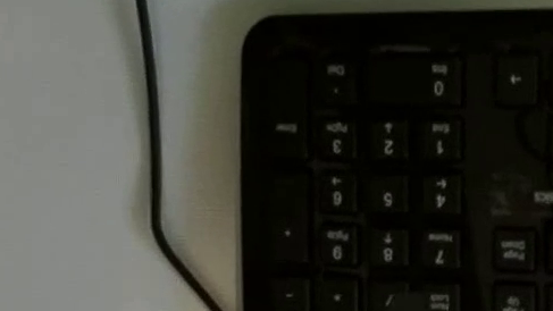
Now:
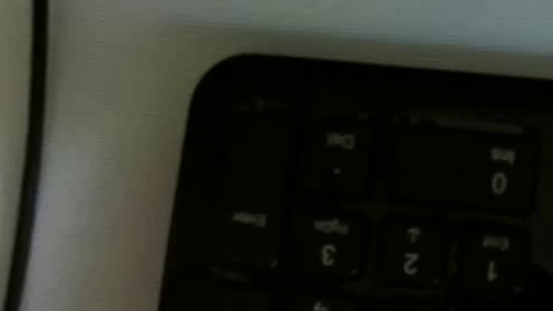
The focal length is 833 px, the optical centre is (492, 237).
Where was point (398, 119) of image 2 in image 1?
[371, 51]
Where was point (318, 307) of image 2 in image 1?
[335, 180]
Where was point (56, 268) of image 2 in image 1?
[178, 169]
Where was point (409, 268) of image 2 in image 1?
[388, 150]
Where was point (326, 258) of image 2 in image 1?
[336, 148]
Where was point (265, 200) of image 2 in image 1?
[294, 115]
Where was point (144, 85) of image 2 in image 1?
[212, 42]
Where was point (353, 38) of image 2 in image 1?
out of view
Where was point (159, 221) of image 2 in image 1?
[235, 133]
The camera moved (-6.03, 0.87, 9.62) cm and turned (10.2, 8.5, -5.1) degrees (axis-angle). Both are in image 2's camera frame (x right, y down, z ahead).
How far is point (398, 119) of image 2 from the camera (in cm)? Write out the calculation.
In image 1: (371, 51)
Lens distortion: small
With the camera's turn undone = (371, 51) rotated by (-10.2, -8.5, 5.1) degrees = (256, 183)
Parallax in x = 256 - 398 = -142 px
Pixels from centre = 256 - 492 = -236 px
Depth = (focal length * move right - pixels from centre * move ahead) / parallax = (833 * (-6.03) - (-236) * 9.62) / (-142) = (-5022.99 - (-2270.32)) / (-142) = -2752.67 / (-142) = 19.4 cm
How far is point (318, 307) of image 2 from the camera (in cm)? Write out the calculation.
In image 1: (335, 180)
Lens distortion: small
With the camera's turn undone = (335, 180) rotated by (-10.2, -8.5, 5.1) degrees = (201, 309)
Parallax in x = 201 - 318 = -117 px
Pixels from centre = 201 - 492 = -291 px
Depth = (focal length * move right - pixels from centre * move ahead) / parallax = (833 * (-6.03) - (-291) * 9.62) / (-117) = (-5022.99 - (-2799.42)) / (-117) = -2223.57 / (-117) = 19.0 cm
